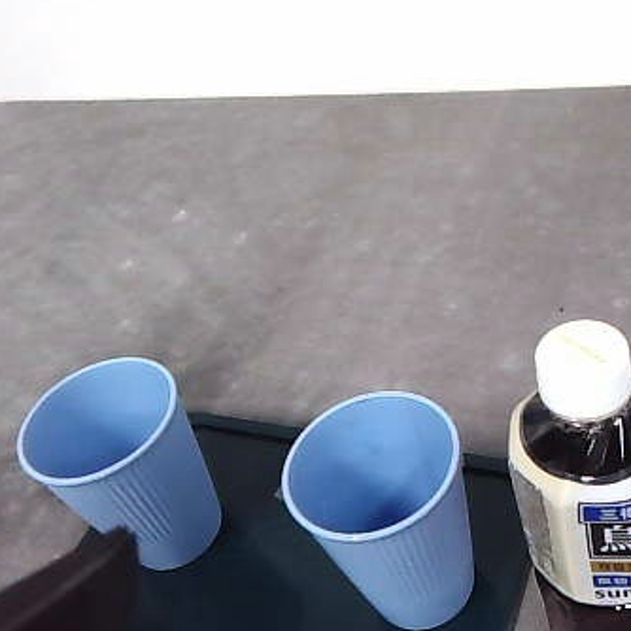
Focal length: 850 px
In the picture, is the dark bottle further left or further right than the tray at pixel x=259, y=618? right
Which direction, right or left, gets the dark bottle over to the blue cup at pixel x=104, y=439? left
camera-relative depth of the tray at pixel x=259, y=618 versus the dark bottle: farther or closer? farther
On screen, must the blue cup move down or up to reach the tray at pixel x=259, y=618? down
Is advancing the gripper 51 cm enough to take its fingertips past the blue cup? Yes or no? yes
